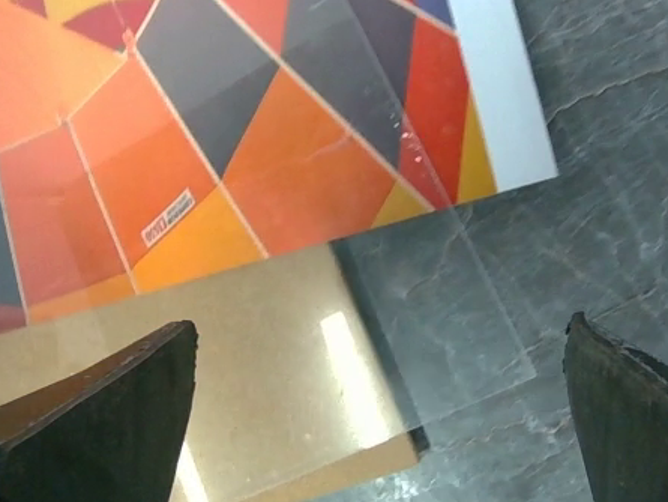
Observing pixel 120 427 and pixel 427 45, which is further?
pixel 427 45

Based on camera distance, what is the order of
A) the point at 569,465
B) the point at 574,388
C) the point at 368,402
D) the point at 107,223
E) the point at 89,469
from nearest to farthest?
the point at 89,469 → the point at 574,388 → the point at 569,465 → the point at 368,402 → the point at 107,223

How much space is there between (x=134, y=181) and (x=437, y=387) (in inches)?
4.71

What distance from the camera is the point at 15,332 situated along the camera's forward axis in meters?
0.247

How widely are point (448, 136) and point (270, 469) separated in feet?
0.392

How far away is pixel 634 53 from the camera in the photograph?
0.534ft

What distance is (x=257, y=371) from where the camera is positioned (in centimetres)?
20.9

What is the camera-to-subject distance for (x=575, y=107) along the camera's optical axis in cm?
16.9

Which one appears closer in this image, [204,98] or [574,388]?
[574,388]

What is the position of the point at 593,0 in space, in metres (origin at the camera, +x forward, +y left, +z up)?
(0.166, -0.068, 0.066)

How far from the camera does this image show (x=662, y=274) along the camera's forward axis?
0.536 feet

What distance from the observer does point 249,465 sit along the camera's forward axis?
0.213 metres

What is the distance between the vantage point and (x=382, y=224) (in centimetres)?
18.8

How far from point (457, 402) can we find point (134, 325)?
0.370 ft

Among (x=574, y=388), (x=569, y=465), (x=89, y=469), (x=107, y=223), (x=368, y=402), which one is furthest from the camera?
(x=107, y=223)

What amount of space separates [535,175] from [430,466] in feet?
0.298

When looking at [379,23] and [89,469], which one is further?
[379,23]

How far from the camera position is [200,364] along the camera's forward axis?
0.712 ft

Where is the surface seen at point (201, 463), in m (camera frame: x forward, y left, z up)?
(0.220, 0.044, -0.071)

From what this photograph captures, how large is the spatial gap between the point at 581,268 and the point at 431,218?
0.145 ft

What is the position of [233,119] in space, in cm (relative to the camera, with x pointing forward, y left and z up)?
(20.4, 3.1, 4.1)

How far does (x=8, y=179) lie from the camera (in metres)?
0.243

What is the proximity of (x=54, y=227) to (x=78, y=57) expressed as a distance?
0.193 feet
